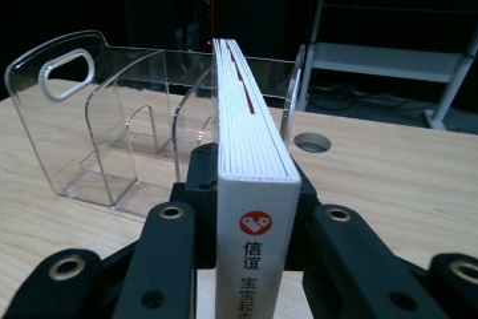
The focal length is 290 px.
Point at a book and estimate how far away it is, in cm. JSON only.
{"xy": [252, 153], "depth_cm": 7.4}
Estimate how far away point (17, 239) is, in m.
0.28
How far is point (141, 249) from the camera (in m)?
0.06
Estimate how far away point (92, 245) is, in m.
0.27
